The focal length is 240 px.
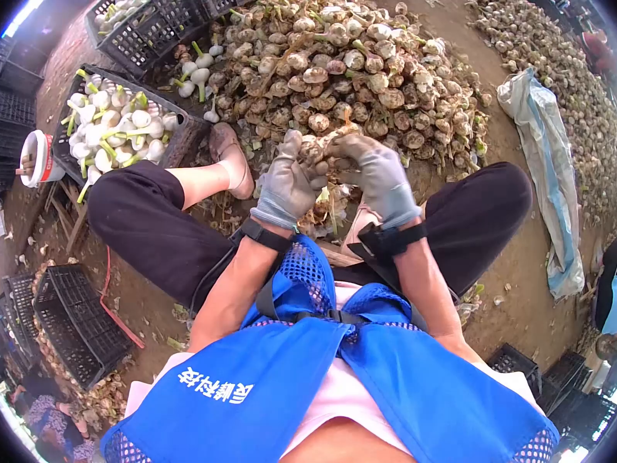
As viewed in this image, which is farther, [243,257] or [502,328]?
[502,328]

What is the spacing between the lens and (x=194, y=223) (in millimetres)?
328

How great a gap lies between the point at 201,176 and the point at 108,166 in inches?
10.91

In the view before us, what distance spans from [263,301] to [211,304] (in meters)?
0.08

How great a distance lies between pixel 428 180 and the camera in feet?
2.10

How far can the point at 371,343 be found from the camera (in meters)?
0.18

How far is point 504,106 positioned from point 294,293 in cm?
98.1

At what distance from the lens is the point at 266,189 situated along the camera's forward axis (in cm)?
31.2

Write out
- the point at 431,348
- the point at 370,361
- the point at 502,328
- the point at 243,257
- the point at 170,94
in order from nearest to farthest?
1. the point at 370,361
2. the point at 431,348
3. the point at 243,257
4. the point at 170,94
5. the point at 502,328

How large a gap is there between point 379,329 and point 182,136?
55.2cm

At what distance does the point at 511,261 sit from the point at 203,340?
96.2 centimetres

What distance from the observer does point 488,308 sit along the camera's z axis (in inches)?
25.69

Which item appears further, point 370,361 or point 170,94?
point 170,94

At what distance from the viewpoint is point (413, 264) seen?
0.30m

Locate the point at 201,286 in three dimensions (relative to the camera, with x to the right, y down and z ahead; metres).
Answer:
(-0.161, 0.083, 0.329)

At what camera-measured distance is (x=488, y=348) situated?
65.8 centimetres

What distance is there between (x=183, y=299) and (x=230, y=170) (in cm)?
35.7

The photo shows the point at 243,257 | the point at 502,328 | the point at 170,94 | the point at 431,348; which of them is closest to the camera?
the point at 431,348

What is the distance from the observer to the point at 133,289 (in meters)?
0.68

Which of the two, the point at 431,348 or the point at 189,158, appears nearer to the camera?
the point at 431,348

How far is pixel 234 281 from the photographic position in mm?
305

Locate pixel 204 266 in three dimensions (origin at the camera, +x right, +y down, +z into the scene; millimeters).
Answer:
(-154, 51, 326)

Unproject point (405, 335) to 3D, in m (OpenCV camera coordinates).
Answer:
(0.096, 0.103, 0.207)
